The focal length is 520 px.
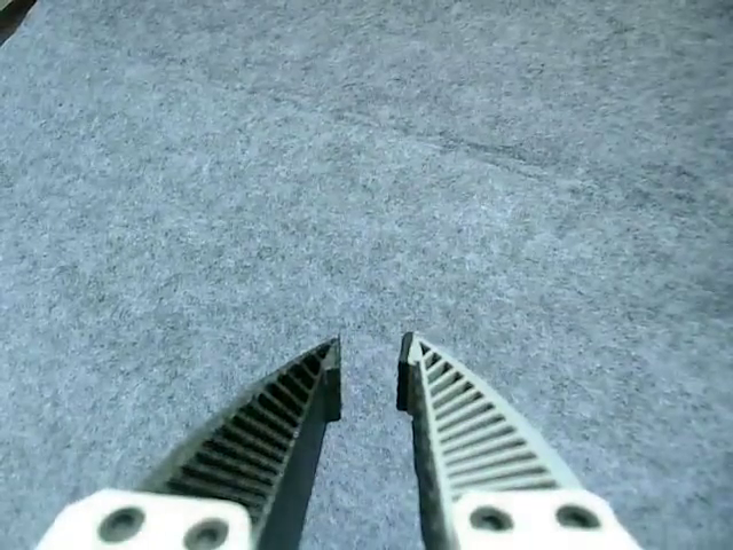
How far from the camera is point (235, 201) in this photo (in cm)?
24.8

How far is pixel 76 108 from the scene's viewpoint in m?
0.305

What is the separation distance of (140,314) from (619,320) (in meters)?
0.195

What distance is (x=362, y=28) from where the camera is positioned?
0.278 metres

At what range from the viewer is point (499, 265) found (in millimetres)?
199

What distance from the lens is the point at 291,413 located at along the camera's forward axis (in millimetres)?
103

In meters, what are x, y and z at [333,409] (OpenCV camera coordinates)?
(-0.008, 0.032, 0.122)

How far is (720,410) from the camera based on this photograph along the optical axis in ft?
0.532

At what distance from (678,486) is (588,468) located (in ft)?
0.085

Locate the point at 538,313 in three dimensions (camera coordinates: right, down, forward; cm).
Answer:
(6.3, 1.4, 18.7)

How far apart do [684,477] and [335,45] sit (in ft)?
0.813

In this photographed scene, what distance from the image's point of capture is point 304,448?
4.03 inches

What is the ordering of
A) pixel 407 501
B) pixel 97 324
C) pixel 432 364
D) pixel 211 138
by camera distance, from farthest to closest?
pixel 211 138 → pixel 97 324 → pixel 407 501 → pixel 432 364

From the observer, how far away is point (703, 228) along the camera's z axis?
0.616 ft

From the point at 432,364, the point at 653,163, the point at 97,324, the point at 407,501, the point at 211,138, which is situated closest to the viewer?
the point at 432,364

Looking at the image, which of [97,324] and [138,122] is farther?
[138,122]

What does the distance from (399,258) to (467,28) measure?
0.428 ft

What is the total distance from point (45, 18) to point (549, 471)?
42.7 centimetres

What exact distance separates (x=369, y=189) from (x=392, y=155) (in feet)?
0.066

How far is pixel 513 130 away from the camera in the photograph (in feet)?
0.741

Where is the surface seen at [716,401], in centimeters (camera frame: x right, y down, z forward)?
(11.1, 4.0, 16.3)

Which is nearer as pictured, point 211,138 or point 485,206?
point 485,206

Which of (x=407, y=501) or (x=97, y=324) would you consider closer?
(x=407, y=501)
